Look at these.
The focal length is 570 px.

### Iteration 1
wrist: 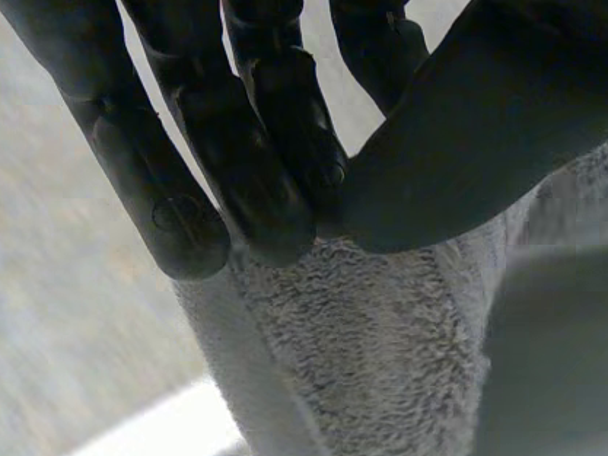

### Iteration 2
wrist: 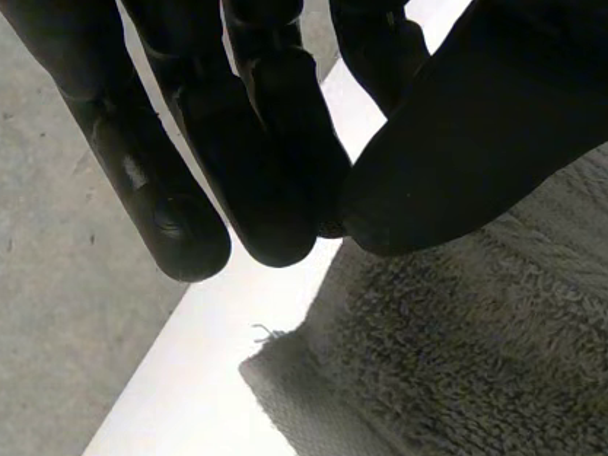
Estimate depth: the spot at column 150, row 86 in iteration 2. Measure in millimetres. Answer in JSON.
{"answer_mm": 555}
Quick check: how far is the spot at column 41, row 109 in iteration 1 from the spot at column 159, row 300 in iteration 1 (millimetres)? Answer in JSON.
{"answer_mm": 222}
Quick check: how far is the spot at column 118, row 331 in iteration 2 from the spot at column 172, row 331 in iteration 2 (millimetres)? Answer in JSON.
{"answer_mm": 53}
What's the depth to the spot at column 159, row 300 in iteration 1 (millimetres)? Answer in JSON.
{"answer_mm": 625}
